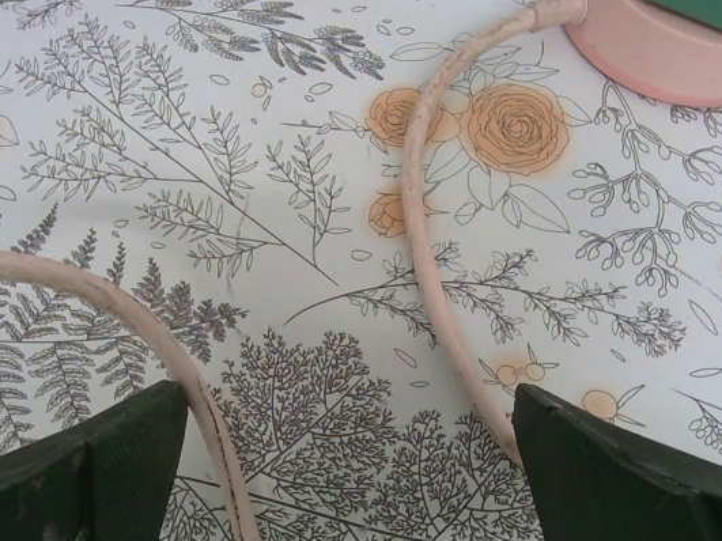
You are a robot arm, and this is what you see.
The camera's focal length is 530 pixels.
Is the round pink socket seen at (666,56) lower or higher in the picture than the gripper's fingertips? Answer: higher
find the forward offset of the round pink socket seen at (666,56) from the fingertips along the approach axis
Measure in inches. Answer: 4.2
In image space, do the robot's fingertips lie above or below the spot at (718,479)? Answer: above
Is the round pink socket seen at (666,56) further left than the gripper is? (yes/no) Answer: no
